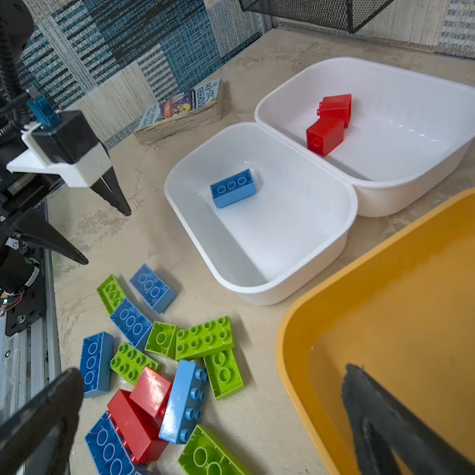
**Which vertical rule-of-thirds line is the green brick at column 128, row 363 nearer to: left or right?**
Left

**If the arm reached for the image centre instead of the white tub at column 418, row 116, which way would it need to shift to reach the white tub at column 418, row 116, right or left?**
Right

